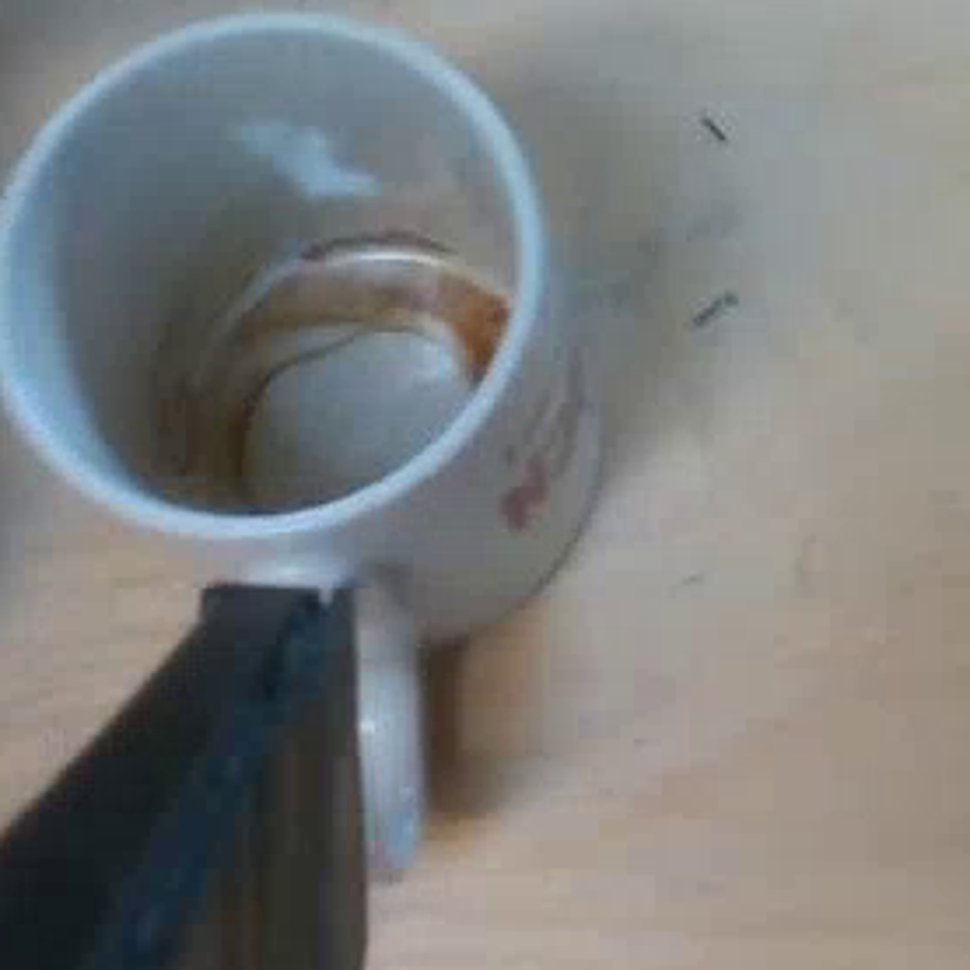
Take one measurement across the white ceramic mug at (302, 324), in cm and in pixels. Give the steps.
Physical size: about 11.7 cm
Edges: (103, 78), (524, 597)
Size in pixels = sqrt((524 - 103)^2 + (597 - 78)^2) = 668 px
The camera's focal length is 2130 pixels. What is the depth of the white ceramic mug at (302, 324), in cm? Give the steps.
Distance from the camera = focal length * physical size / size in pixels = 2130 * 11.7 / 668 = 37.3 cm
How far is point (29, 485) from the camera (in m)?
0.41
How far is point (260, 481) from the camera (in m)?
0.41
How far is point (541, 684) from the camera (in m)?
0.39
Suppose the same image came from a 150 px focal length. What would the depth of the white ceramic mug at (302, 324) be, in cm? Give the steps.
Distance from the camera = focal length * physical size / size in pixels = 150 * 11.7 / 668 = 2.6 cm
